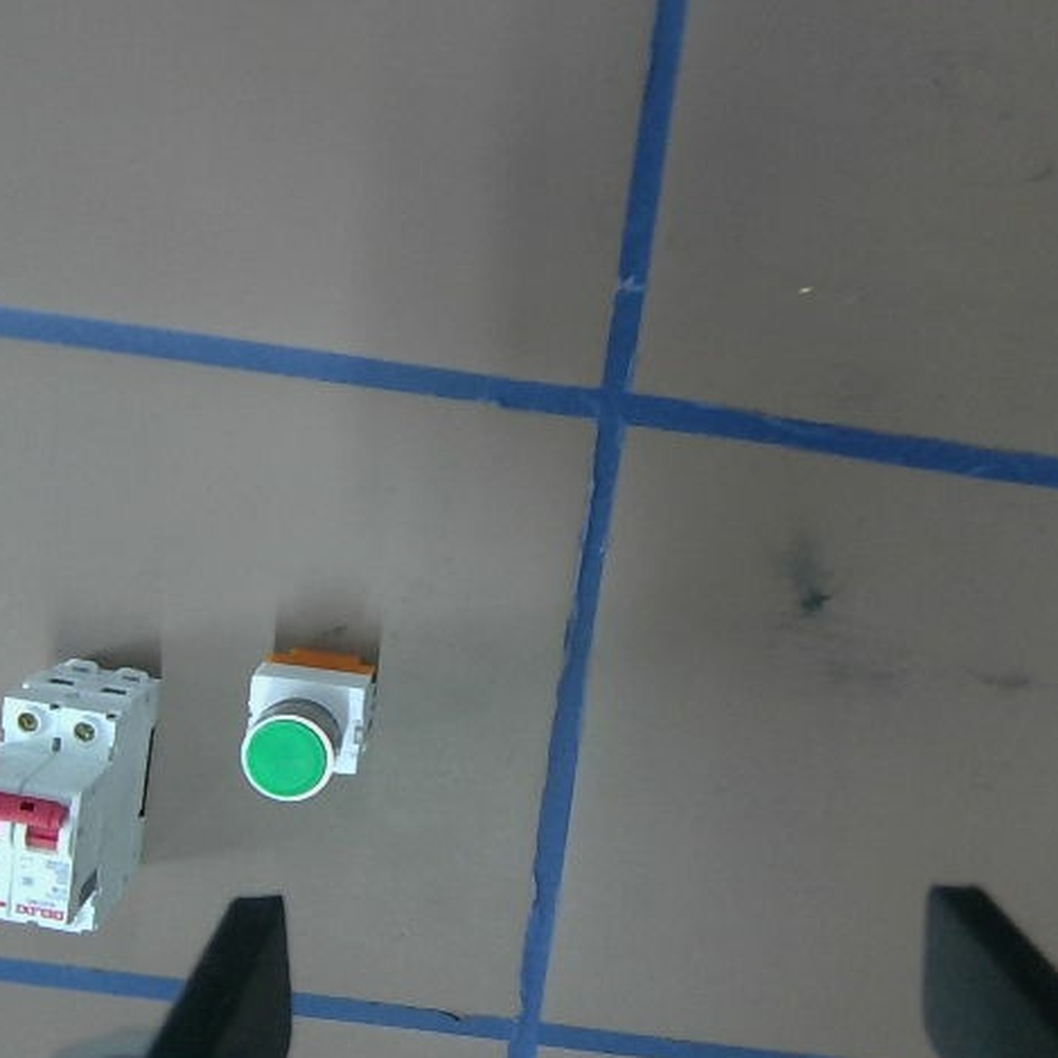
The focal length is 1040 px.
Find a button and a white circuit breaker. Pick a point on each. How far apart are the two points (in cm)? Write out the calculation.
Button: pixel (305, 729), depth: about 30.9 cm
White circuit breaker: pixel (50, 795), depth: about 30.5 cm
Offset across the image: about 7.6 cm
Depth offset = 30.9 - 30.5 = 0.4 cm
Straight-line distance = sqrt(offset across the image^2 + depth offset^2) = sqrt(7.6^2 + 0.4^2) = 7.6 cm
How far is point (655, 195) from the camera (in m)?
0.337
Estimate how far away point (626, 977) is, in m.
0.390
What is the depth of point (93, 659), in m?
0.366
